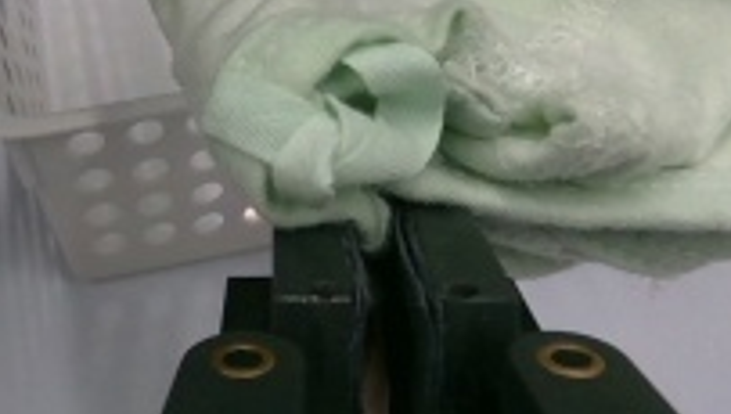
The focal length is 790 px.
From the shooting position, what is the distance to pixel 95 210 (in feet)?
0.694

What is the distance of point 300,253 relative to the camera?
8.4 cm

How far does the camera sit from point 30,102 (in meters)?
0.230

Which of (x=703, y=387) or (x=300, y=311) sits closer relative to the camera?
(x=300, y=311)

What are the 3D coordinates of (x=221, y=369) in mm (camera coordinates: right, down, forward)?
(-13, 14, 69)

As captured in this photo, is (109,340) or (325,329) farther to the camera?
(109,340)

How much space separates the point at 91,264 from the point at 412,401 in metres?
0.174

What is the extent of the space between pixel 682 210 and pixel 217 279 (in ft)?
0.584

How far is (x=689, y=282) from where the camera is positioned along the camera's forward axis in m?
0.269

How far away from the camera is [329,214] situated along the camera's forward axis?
0.089m

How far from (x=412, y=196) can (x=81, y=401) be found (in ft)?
0.537

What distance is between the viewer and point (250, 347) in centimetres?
7.2

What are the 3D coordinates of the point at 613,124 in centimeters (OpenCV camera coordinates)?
(2.6, -0.9, 8.6)

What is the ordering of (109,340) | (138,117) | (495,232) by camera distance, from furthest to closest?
1. (109,340)
2. (138,117)
3. (495,232)

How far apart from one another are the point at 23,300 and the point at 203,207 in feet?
0.221

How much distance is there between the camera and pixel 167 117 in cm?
18.8

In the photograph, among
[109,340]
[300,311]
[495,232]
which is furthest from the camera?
[109,340]

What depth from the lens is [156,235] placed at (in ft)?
0.756

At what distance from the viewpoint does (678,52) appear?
0.100 metres

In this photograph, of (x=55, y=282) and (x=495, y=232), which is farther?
(x=55, y=282)

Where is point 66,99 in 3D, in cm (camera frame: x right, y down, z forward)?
(-11.3, -4.1, 28.5)

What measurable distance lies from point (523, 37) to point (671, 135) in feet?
0.066
